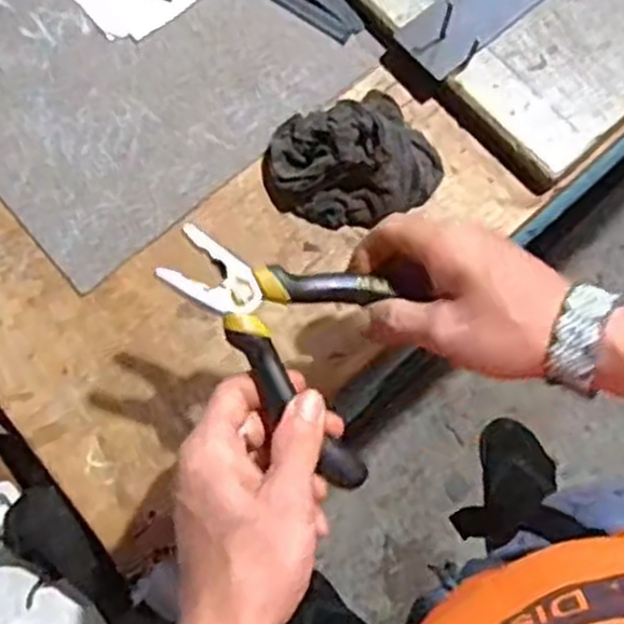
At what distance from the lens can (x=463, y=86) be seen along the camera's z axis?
0.573m

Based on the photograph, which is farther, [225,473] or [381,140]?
[381,140]

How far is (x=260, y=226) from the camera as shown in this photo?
0.567 meters

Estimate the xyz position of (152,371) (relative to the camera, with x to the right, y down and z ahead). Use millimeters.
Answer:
(-104, 38, 546)

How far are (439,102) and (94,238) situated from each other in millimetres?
262

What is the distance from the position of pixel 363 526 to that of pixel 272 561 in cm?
96.1

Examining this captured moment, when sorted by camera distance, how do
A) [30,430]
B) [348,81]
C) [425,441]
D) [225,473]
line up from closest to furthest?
[225,473], [30,430], [348,81], [425,441]

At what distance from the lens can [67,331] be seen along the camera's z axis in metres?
0.549

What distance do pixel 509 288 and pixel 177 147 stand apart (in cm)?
27.6

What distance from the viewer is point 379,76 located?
597 millimetres

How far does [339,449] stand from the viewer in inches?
17.71

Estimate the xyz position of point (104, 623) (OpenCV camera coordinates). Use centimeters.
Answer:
(-13.3, 19.7, 55.2)

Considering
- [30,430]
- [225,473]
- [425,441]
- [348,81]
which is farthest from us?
[425,441]

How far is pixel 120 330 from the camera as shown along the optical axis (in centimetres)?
55.1

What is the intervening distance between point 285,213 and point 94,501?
223 millimetres

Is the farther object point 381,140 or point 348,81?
point 348,81

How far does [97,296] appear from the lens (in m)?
0.556

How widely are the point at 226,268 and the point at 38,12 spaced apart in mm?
301

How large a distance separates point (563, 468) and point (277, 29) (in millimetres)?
988

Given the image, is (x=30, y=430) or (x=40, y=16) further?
(x=40, y=16)

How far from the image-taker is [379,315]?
17.65 inches

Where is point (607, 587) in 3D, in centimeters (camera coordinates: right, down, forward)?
(11.9, 11.1, 35.4)

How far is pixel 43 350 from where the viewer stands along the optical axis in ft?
1.791
